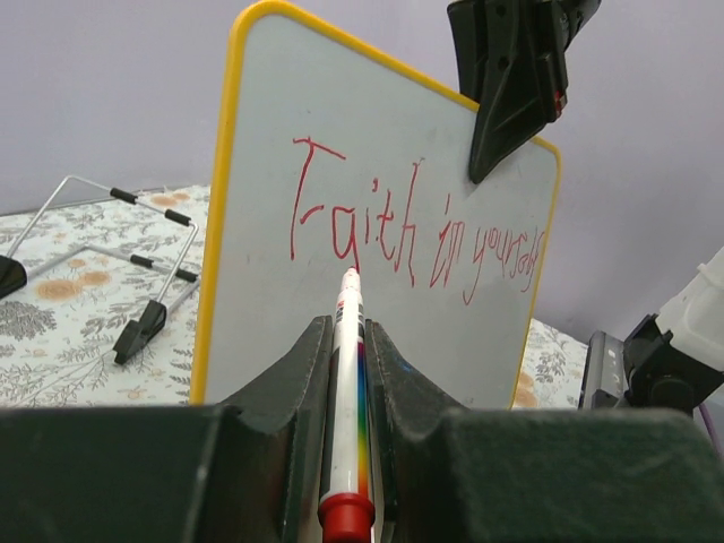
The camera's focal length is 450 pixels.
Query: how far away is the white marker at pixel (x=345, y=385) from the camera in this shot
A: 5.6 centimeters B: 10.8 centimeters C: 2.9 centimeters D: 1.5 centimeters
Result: B
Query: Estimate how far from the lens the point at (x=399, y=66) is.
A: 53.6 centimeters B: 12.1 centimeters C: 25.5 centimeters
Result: C
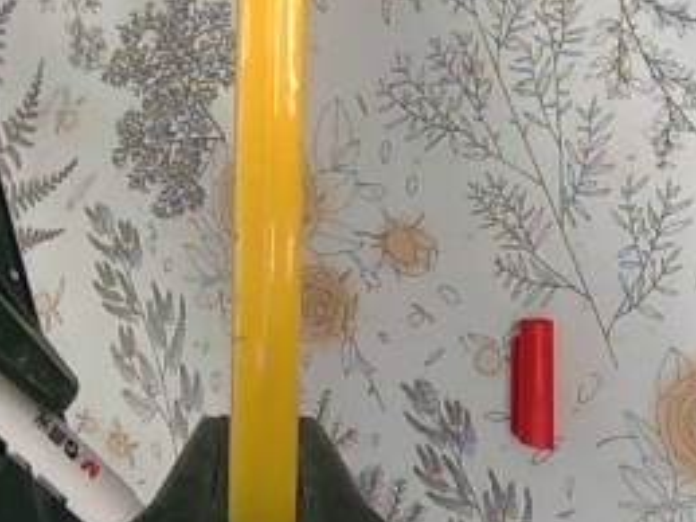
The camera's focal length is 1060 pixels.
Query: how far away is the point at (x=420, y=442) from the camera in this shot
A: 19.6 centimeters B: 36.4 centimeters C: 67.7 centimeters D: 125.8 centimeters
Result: B
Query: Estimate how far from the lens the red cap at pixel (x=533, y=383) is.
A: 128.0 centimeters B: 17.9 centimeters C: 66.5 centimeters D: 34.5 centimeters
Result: D
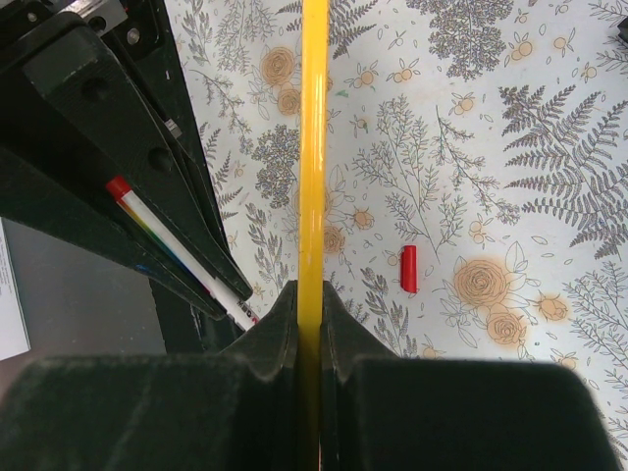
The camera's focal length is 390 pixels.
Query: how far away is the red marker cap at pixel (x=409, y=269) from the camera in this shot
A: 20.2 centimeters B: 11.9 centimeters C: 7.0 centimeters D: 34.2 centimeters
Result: D
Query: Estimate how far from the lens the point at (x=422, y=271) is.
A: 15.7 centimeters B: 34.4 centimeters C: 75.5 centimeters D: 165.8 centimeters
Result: B
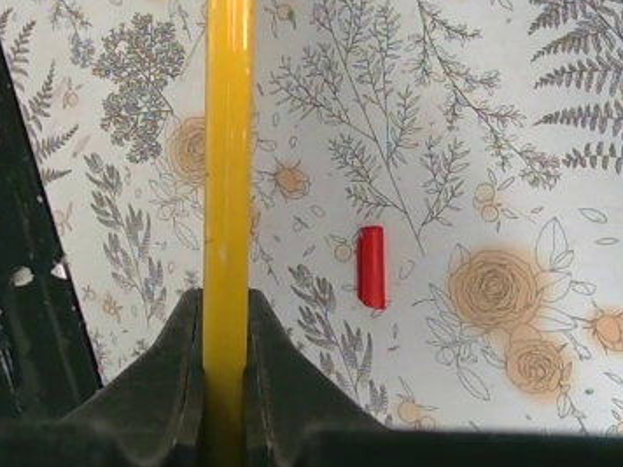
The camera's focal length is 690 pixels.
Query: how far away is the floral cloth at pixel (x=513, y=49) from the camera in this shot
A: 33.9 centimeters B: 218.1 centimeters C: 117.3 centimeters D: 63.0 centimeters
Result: A
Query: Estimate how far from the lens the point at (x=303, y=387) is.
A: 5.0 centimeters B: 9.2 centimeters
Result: B
